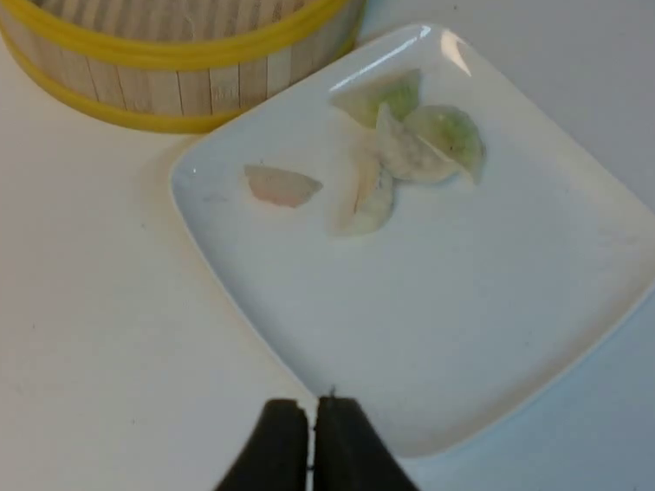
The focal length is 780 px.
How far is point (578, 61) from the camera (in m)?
0.56
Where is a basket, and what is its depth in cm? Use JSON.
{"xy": [159, 49], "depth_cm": 44.7}
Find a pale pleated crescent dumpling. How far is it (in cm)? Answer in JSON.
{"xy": [394, 90], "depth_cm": 52.3}
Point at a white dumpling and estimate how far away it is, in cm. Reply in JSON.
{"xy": [410, 158], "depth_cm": 49.8}
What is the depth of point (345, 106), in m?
0.52
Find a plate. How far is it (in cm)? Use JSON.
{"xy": [429, 318], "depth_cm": 45.1}
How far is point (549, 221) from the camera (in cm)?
48.8
